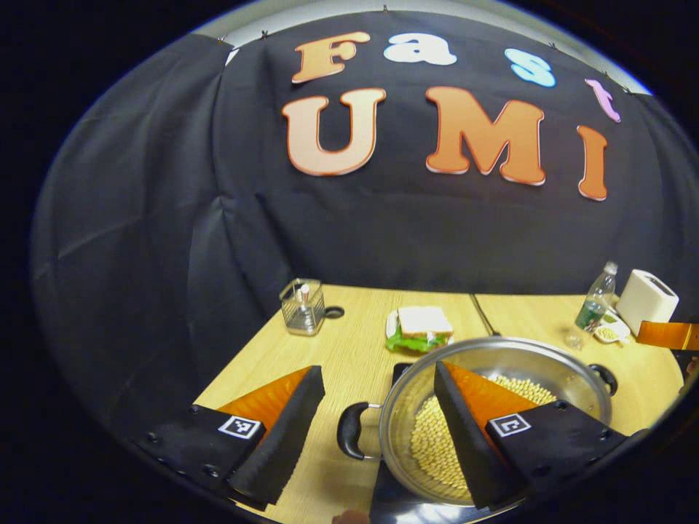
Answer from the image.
If I'm looking through this camera, how far away is the spot at (443, 304)? Give it in millimetres. Roughly is fine. -> 570 millimetres
Need depth of the spot at (490, 120) from the camera. Give it in millimetres. Roughly is fine. -> 425 millimetres
Of the spot at (267, 145) and the spot at (427, 162), which lies nearer to the camera? -> the spot at (427, 162)
Depth reading at the spot at (212, 377)? Give it in millimetres. Roughly is fine. -> 604 millimetres
Find the distance between the spot at (346, 346) and the camera. Give it in millimetres. Roughly is fine. -> 462 millimetres
